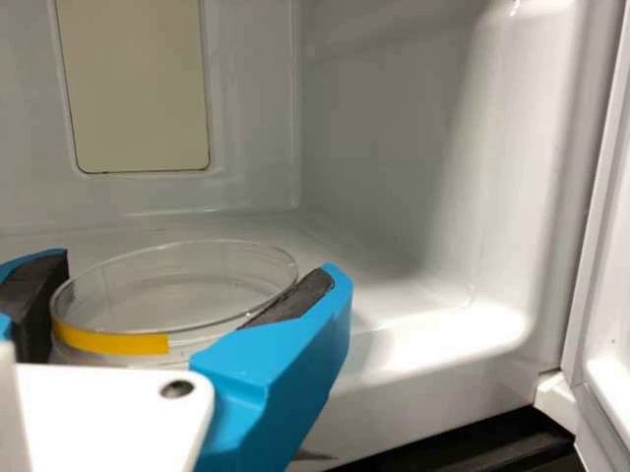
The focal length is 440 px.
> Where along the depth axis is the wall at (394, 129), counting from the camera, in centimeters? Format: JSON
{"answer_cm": 25.7}
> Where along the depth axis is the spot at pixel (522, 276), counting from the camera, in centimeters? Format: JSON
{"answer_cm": 17.5}
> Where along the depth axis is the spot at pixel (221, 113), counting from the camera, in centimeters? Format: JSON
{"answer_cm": 36.1}
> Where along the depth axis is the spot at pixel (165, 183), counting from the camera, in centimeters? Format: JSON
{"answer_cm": 36.1}
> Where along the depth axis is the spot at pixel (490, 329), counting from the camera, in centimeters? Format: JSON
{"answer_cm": 17.8}
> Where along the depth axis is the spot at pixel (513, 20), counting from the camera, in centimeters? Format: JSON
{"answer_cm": 16.8}
